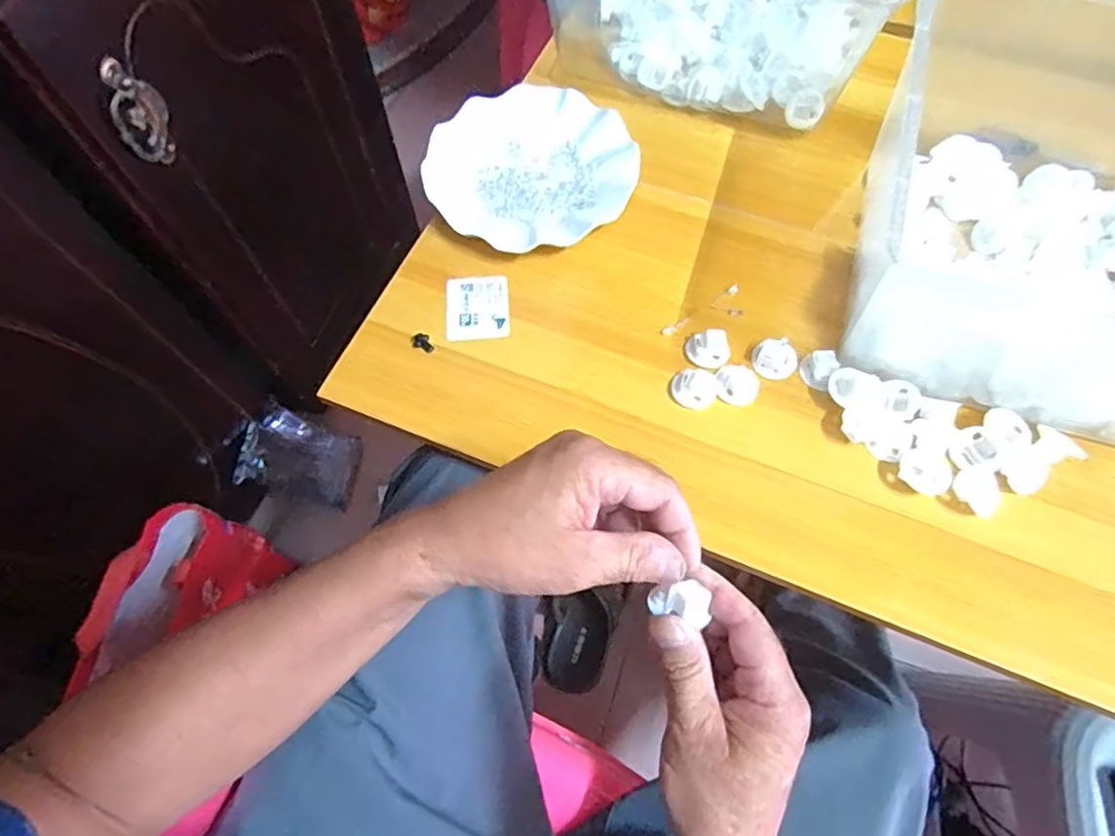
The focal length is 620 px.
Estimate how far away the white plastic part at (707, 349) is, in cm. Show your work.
Edge pixels: (683, 349), (730, 349)
Real span ≈ 3.6 cm
Span in the image = 730 − 683 = 47 px
Distance = focal length × real span ÷ span in the image = 620 × 3.6 ÷ 47 = 47.5 cm
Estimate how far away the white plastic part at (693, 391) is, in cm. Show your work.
Edge pixels: (668, 389), (717, 389)
Real span ≈ 3.7 cm
Span in the image = 717 − 668 = 49 px
Distance = focal length × real span ÷ span in the image = 620 × 3.7 ÷ 49 = 46.8 cm
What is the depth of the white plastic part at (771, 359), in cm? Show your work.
Edge pixels: (750, 359), (798, 359)
Real span ≈ 3.7 cm
Span in the image = 798 − 750 = 48 px
Distance = focal length × real span ÷ span in the image = 620 × 3.7 ÷ 48 = 47.8 cm
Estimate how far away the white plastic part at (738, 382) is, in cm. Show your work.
Edge pixels: (716, 384), (760, 384)
Real span ≈ 3.3 cm
Span in the image = 760 − 716 = 44 px
Distance = focal length × real span ÷ span in the image = 620 × 3.3 ÷ 44 = 46.5 cm
